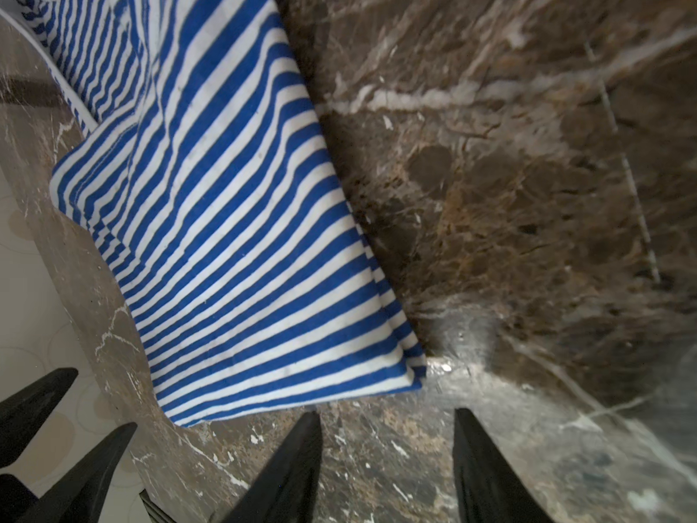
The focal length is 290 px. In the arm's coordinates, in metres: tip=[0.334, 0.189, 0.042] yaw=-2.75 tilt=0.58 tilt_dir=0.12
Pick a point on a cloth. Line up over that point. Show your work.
Cloth: at (199, 185)
Spot straight below the gripper: (415, 389)
Error right in the image ~ -0.110 m
Error up in the image ~ 0.065 m
Image right, in the arm's axes = (cos(yaw), sin(yaw)) = (cos(-2.75), sin(-2.75)) = (-0.924, -0.382)
Image up, in the arm's axes = (-sin(yaw), cos(yaw)) = (0.382, -0.924)
Move = error right * image right + error up * image up = -0.110 * (-0.924, -0.382) + 0.065 * (0.382, -0.924) = (0.126, -0.018) m
Target = tip + move = (0.334, 0.189) + (0.126, -0.018) = (0.460, 0.171) m
Distance to move = sqrt(0.126**2 + (-0.018)**2) = 0.127 m
Lined up before the move (within 0.02 m)? 0.127 >= 0.02, so no
